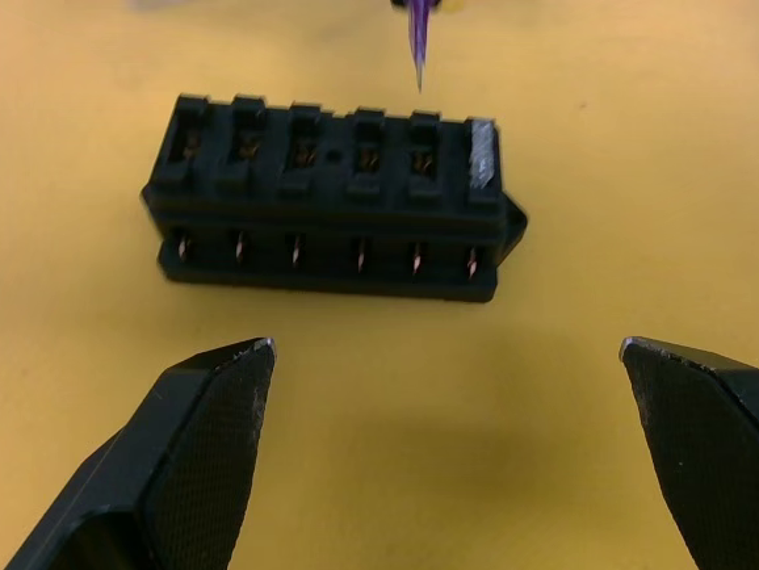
Input: Verify: width of the black fuse box seen at column 297, row 197 > 2.4 inches? Reply YES or NO.
Output: NO
Input: How long would the black fuse box seen at column 297, row 197 be if I held it up to a ruler?
Output: Approx. 4.0 inches
